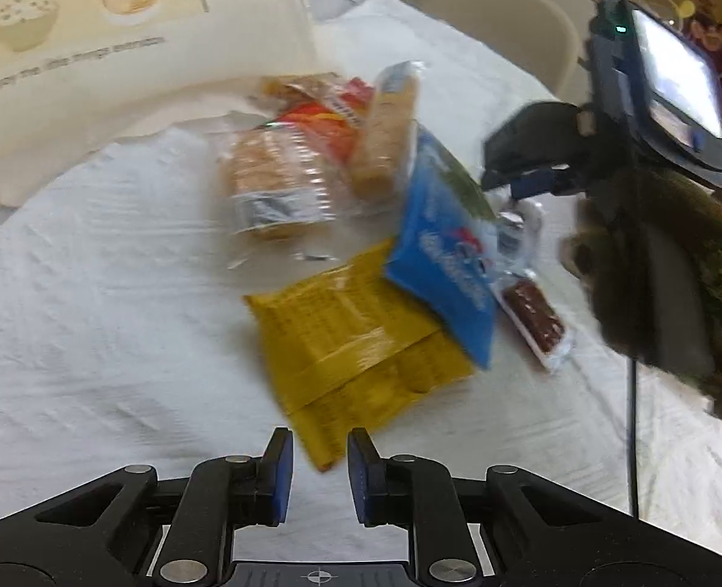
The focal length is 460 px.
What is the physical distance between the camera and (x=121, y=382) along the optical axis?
0.169m

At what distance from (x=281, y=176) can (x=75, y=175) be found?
0.385 feet

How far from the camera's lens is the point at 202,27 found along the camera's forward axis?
0.831ft

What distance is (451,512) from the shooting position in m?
0.075

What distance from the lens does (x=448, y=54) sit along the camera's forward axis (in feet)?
1.724

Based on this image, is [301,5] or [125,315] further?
[301,5]

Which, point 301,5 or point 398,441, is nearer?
point 398,441

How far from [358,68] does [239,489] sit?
0.404 m

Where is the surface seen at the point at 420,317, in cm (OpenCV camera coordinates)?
(2.8, 1.1, 21.7)

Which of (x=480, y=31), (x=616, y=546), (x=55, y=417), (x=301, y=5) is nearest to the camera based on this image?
(x=616, y=546)

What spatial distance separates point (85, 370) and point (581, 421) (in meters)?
0.282

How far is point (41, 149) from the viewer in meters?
0.206

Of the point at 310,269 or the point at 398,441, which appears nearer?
the point at 398,441

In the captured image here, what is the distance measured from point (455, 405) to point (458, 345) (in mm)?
33

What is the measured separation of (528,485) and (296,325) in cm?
13.0

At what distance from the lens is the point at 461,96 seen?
45.5cm

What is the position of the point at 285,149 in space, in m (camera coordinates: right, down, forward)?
(-0.040, -0.080, 0.241)

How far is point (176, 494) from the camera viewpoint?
0.082 m

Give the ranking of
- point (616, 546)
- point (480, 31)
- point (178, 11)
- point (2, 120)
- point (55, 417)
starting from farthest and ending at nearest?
point (480, 31)
point (178, 11)
point (2, 120)
point (55, 417)
point (616, 546)

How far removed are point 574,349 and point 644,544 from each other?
0.848ft

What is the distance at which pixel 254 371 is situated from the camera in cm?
19.7

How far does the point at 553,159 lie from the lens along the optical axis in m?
0.227

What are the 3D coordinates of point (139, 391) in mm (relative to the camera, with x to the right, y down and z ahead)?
(-91, 40, 170)
